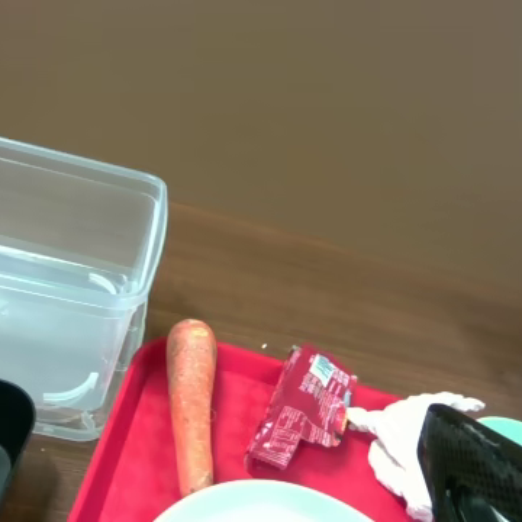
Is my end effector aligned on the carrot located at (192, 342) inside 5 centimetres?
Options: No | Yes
No
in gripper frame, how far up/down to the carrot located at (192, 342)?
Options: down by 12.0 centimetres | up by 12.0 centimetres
down by 12.0 centimetres
